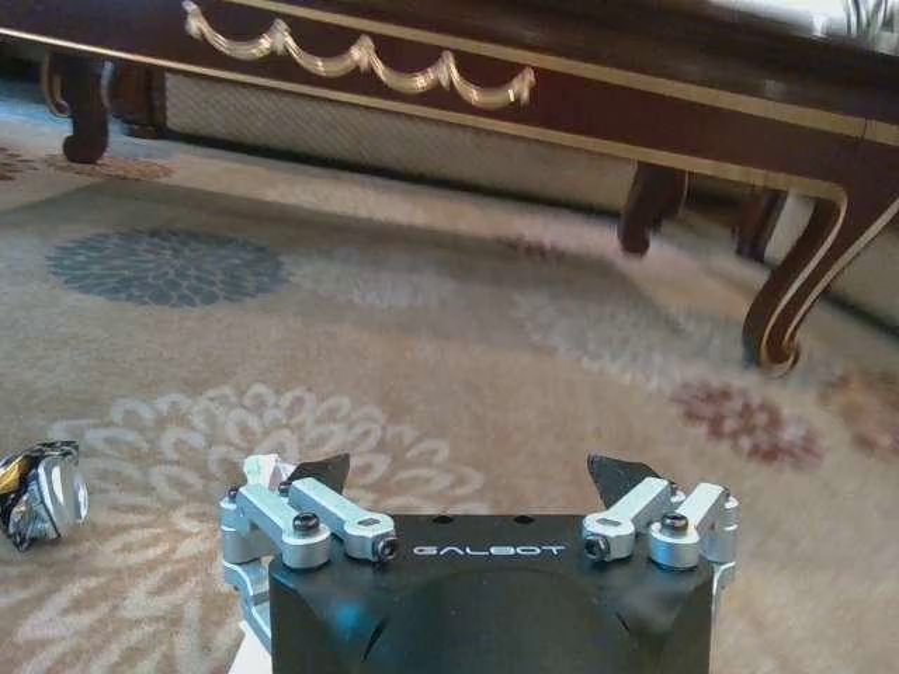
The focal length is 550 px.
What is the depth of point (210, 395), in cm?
61.1
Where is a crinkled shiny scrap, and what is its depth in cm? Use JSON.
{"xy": [40, 492], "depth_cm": 38.3}
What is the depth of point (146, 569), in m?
0.402
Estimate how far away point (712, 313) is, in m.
1.223
